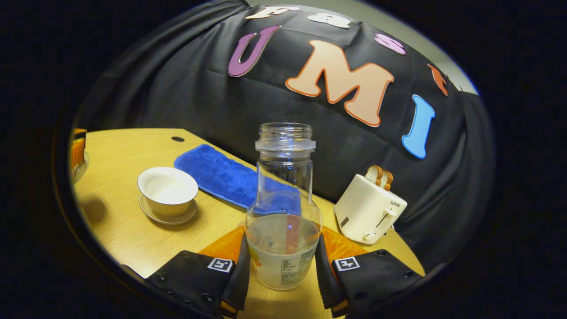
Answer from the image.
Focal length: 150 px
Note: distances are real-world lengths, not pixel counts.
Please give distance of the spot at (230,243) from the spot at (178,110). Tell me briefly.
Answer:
Close to 0.641 metres.
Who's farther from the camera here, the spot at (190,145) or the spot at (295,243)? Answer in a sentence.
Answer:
The spot at (190,145) is the farther one.
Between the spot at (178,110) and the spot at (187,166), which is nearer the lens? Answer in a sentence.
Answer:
The closer one is the spot at (187,166).
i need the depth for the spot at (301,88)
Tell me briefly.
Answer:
0.404 metres, roughly.
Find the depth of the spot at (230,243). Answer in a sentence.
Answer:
That's 0.090 metres.
